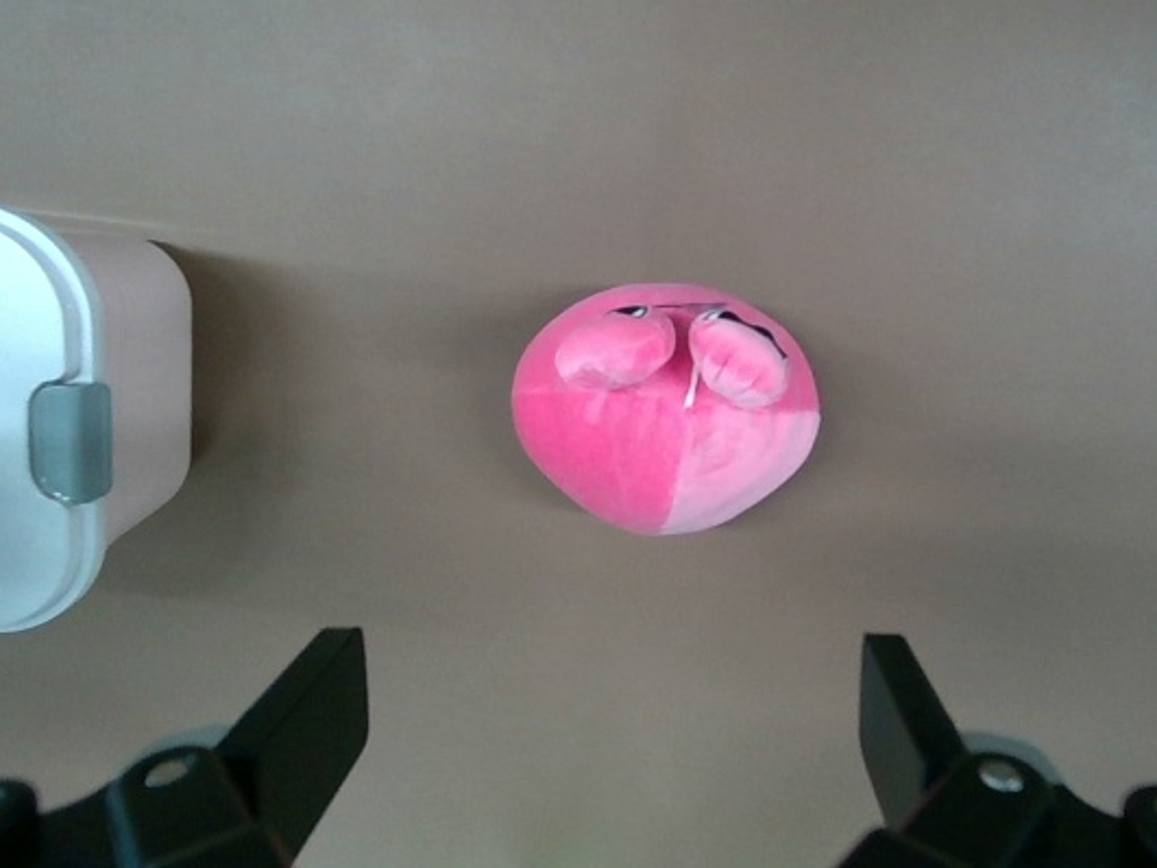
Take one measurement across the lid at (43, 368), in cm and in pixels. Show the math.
True size ≈ 21.7 cm
Edges: (43, 227), (43, 622)
Size in the image = 622 − 227 = 395 px
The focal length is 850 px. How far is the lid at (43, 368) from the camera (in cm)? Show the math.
Depth = focal length × true size / size in the image = 850 × 21.7 / 395 = 46.7 cm
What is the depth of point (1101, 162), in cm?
55.8
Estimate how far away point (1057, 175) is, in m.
0.560
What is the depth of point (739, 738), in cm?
63.4
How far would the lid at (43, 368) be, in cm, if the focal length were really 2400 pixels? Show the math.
Depth = focal length × true size / size in the image = 2400 × 21.7 / 395 = 131.8 cm
